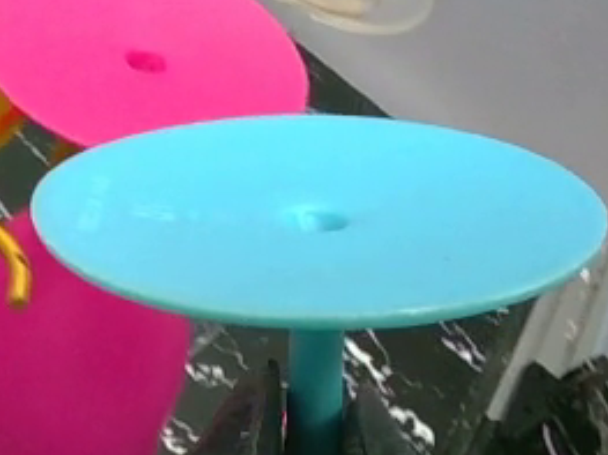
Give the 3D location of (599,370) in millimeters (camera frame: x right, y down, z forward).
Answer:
(179, 87, 540)

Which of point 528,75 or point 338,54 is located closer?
point 528,75

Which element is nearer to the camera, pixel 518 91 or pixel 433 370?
pixel 433 370

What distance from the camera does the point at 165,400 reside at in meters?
0.290

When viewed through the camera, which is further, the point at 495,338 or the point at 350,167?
the point at 495,338

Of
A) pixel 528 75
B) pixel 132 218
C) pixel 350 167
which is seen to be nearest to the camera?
pixel 132 218

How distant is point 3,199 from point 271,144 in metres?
0.465

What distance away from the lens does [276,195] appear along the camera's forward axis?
13.4 centimetres

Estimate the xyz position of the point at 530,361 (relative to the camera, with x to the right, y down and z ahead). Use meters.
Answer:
(0.180, 0.107, 0.712)

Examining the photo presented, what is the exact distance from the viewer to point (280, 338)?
613 millimetres

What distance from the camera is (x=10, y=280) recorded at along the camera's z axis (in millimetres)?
241

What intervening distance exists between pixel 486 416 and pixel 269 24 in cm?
49.2

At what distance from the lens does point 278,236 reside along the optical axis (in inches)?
4.79

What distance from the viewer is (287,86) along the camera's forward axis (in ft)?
0.698

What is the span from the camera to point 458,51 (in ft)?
2.595

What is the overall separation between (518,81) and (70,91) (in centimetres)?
64.3

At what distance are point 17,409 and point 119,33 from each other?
113 mm

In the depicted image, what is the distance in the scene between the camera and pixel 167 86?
0.202 metres

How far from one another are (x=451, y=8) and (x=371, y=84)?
0.105 m

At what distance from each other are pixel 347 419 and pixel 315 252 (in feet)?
0.087

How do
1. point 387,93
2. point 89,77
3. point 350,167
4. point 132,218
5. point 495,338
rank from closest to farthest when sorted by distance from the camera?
point 132,218 < point 350,167 < point 89,77 < point 495,338 < point 387,93

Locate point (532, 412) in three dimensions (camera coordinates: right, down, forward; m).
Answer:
(0.165, 0.133, 0.641)

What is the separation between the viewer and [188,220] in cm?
12.4
